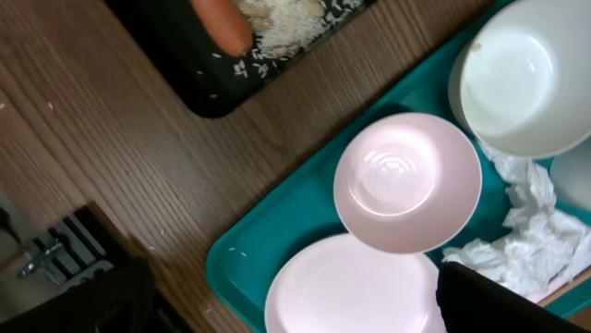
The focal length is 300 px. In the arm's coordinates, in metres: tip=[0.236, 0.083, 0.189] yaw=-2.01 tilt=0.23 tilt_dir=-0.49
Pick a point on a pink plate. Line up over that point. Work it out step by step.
Pink plate: pixel (352, 288)
Going straight down, the gripper lands at: (292, 156)
Gap right in the image: about 0.065 m
Gap up in the image: about -0.140 m
Image right, in the arm's axes = (cos(yaw), sin(yaw)) = (cos(-2.01), sin(-2.01)) = (-0.425, -0.905)
Image up, in the arm's axes = (-sin(yaw), cos(yaw)) = (0.905, -0.425)
Move = gap right * image right + gap up * image up = 0.065 * (-0.425, -0.905) + (-0.140) * (0.905, -0.425) = (-0.154, 0.001) m
Goal = tip + move = (0.236, 0.083) + (-0.154, 0.001) = (0.082, 0.084) m
Distance to move = sqrt((-0.154)^2 + 0.001^2) = 0.154 m
Lined up before moving (within 0.02 m)? 0.154 >= 0.02, so no
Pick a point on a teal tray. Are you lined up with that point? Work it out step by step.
Teal tray: pixel (292, 220)
Going straight down, the gripper lands at: (292, 156)
Gap right in the image: about -0.001 m
Gap up in the image: about -0.064 m
Image right, in the arm's axes = (cos(yaw), sin(yaw)) = (cos(-2.01), sin(-2.01)) = (-0.425, -0.905)
Image up, in the arm's axes = (-sin(yaw), cos(yaw)) = (0.905, -0.425)
Move = gap right * image right + gap up * image up = -0.001 * (-0.425, -0.905) + (-0.064) * (0.905, -0.425) = (-0.057, 0.028) m
Goal = tip + move = (0.236, 0.083) + (-0.057, 0.028) = (0.179, 0.111) m
Distance to move = sqrt((-0.057)^2 + 0.028^2) = 0.064 m
Lined up (within 0.02 m)? 0.064 >= 0.02, so no
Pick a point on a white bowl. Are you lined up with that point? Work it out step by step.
White bowl: pixel (526, 69)
Going straight down, the gripper lands at: (292, 156)
Gap right in the image: about 0.204 m
Gap up in the image: about 0.083 m
Image right, in the arm's axes = (cos(yaw), sin(yaw)) = (cos(-2.01), sin(-2.01)) = (-0.425, -0.905)
Image up, in the arm's axes = (-sin(yaw), cos(yaw)) = (0.905, -0.425)
Move = gap right * image right + gap up * image up = 0.204 * (-0.425, -0.905) + 0.083 * (0.905, -0.425) = (-0.012, -0.220) m
Goal = tip + move = (0.236, 0.083) + (-0.012, -0.220) = (0.224, -0.137) m
Distance to move = sqrt((-0.012)^2 + (-0.220)^2) = 0.220 m
Lined up (within 0.02 m)? 0.220 >= 0.02, so no
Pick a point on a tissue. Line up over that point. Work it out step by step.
Tissue: pixel (540, 255)
Going straight down, the gripper lands at: (292, 156)
Gap right in the image: about 0.212 m
Gap up in the image: about -0.072 m
Image right, in the arm's axes = (cos(yaw), sin(yaw)) = (cos(-2.01), sin(-2.01)) = (-0.425, -0.905)
Image up, in the arm's axes = (-sin(yaw), cos(yaw)) = (0.905, -0.425)
Move = gap right * image right + gap up * image up = 0.212 * (-0.425, -0.905) + (-0.072) * (0.905, -0.425) = (-0.155, -0.161) m
Goal = tip + move = (0.236, 0.083) + (-0.155, -0.161) = (0.081, -0.078) m
Distance to move = sqrt((-0.155)^2 + (-0.161)^2) = 0.223 m
Lined up before moving (within 0.02 m)? 0.223 >= 0.02, so no
